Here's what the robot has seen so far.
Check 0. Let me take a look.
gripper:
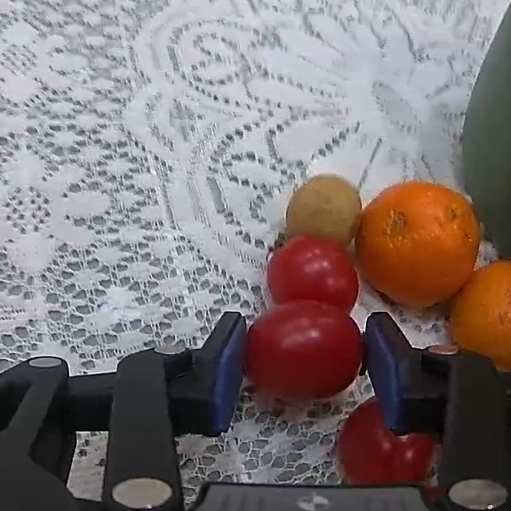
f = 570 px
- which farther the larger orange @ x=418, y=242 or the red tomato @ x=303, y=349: larger orange
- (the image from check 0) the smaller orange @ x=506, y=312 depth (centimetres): 19.0
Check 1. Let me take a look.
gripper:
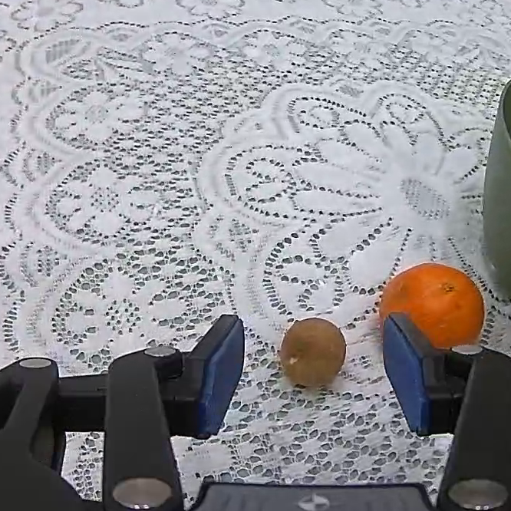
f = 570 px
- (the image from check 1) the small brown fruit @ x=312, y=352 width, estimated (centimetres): 2.7
